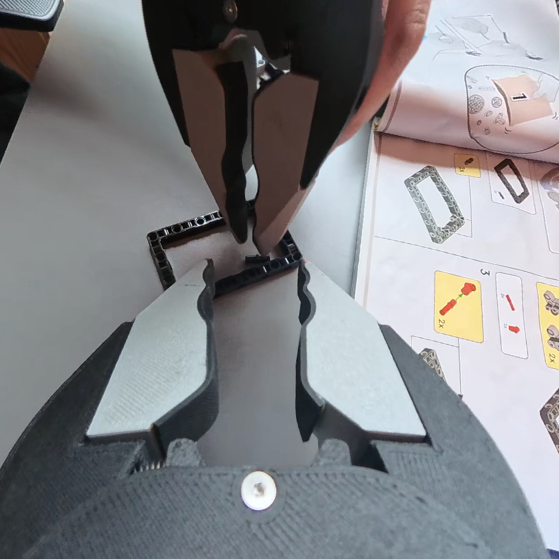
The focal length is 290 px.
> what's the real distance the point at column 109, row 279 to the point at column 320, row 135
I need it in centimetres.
14.7 centimetres
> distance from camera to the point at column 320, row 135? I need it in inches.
4.4 inches
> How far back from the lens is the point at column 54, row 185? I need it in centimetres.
19.5 centimetres
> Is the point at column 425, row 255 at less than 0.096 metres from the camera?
no
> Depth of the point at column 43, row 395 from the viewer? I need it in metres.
0.143 metres
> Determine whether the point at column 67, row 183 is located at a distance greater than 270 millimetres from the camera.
no
